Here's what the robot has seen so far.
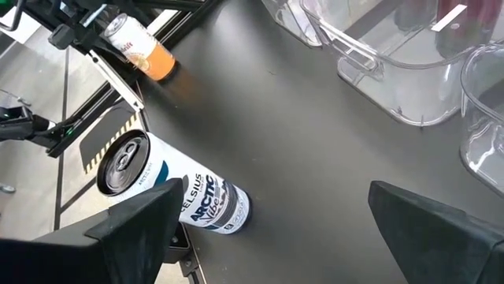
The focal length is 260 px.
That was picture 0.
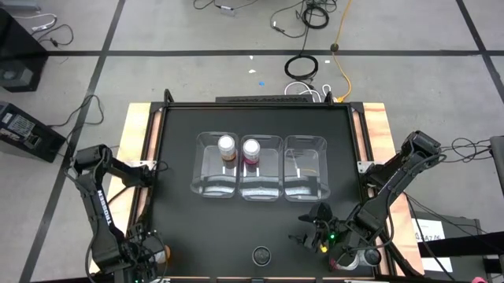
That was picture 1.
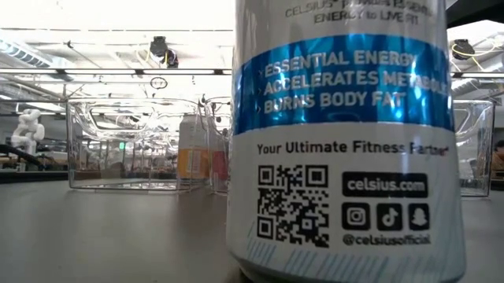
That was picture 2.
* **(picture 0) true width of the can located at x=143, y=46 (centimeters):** 6.6
